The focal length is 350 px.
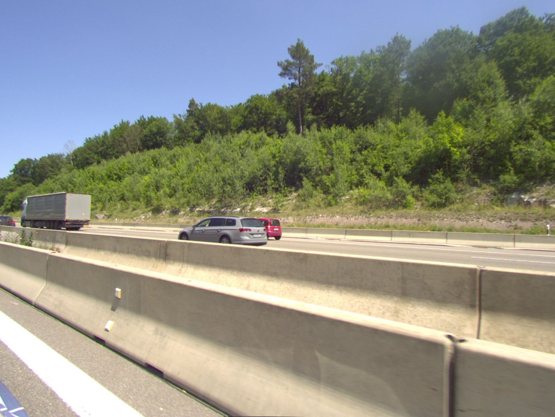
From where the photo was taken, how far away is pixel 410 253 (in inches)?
646

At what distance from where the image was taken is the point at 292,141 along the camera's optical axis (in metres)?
44.0

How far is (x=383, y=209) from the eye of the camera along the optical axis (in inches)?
1256

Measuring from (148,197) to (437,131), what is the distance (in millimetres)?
45250

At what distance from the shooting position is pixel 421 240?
2347cm

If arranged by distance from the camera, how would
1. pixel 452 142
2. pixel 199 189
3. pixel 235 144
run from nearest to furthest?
pixel 452 142 < pixel 199 189 < pixel 235 144

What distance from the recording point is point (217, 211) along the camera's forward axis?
1835 inches

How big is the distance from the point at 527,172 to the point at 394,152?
38.0 feet

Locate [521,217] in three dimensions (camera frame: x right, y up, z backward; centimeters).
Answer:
(1690, -59, -2479)

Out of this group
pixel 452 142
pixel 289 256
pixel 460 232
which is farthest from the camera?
pixel 452 142

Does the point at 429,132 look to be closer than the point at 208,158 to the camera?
Yes

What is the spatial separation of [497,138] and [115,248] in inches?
1222

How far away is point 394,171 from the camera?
116 feet

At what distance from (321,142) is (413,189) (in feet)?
56.7

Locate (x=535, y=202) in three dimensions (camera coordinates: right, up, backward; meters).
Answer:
(18.80, 0.42, -26.12)

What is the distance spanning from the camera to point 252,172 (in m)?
46.6

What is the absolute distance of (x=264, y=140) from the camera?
5249cm

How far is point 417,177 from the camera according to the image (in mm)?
33048

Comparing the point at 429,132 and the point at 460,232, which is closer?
the point at 460,232

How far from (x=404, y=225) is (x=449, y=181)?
7340 mm

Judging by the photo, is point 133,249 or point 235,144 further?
point 235,144

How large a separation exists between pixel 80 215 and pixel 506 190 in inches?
1528

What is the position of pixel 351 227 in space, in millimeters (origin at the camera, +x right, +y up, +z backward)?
(6475, -1651, -30667)
